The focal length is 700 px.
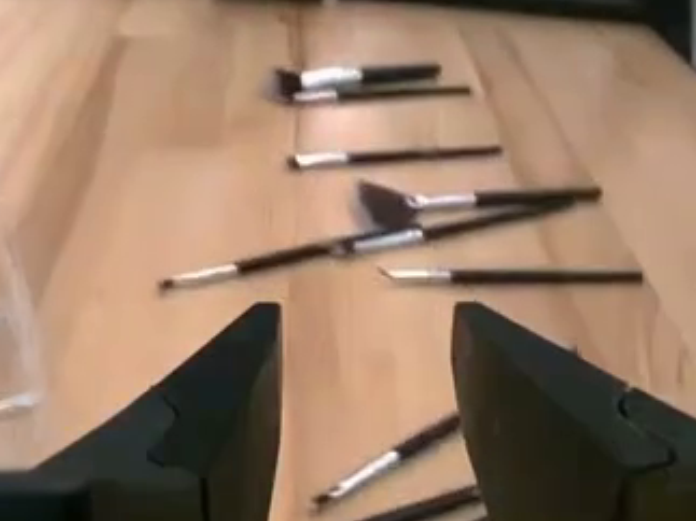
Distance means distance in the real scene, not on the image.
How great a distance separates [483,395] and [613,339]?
26.6 cm

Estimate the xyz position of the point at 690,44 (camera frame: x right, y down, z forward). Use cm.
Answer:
(29.3, -18.6, 60.1)

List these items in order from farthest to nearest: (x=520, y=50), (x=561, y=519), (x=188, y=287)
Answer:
(x=520, y=50) → (x=188, y=287) → (x=561, y=519)

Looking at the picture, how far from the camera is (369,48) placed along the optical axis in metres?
0.551

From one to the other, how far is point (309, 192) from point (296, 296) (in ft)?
0.280

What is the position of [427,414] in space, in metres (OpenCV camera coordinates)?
(0.032, 0.062, 0.289)

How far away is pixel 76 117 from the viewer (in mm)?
424

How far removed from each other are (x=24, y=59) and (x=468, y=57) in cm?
33.9

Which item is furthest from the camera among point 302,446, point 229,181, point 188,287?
point 229,181

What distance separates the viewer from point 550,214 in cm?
40.7

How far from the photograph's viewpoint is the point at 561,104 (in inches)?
20.32

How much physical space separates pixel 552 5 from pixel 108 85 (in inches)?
16.51

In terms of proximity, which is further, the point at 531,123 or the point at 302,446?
the point at 531,123

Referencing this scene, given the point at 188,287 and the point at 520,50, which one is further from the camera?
the point at 520,50

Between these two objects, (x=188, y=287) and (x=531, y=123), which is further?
(x=531, y=123)

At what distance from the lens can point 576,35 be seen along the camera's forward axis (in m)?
0.627

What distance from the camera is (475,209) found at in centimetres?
40.3

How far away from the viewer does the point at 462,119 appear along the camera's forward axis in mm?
480

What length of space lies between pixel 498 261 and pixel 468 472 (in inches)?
5.12

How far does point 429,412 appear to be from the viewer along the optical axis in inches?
11.41

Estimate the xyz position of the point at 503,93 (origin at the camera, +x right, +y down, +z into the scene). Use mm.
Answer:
(114, -124, 518)

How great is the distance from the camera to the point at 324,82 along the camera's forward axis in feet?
1.593

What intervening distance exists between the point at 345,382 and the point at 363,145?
0.189 meters
